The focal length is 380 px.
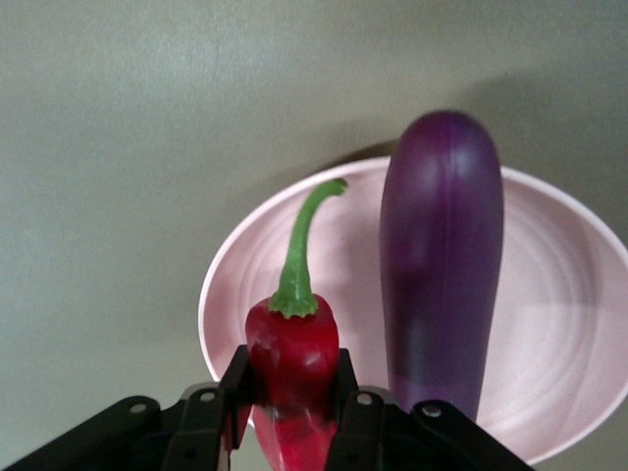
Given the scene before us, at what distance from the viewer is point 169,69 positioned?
0.153 metres

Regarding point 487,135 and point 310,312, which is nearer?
point 487,135

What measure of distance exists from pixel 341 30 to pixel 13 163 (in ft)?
0.560

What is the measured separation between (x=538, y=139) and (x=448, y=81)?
41mm

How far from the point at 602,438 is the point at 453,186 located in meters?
0.216

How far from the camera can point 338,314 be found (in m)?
0.194

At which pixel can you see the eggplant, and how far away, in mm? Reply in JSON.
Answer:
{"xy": [442, 275], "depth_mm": 113}

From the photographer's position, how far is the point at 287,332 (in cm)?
12.6

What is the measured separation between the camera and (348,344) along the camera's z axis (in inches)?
7.87

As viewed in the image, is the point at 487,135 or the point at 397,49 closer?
the point at 487,135

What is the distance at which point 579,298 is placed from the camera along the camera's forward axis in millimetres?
160

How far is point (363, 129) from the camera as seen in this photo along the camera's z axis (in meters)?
0.152

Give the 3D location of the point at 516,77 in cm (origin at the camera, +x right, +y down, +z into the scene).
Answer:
(7.2, -5.9, 13.6)

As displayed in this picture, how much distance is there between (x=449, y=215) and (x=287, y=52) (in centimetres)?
8.9

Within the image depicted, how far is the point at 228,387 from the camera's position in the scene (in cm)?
12.6

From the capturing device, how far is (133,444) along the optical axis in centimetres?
10.2

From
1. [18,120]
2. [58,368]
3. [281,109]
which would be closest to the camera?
[281,109]

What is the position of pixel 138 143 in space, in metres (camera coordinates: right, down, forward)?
(-0.081, -0.043, 0.171)

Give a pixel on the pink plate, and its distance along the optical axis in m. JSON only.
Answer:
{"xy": [549, 324], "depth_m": 0.172}
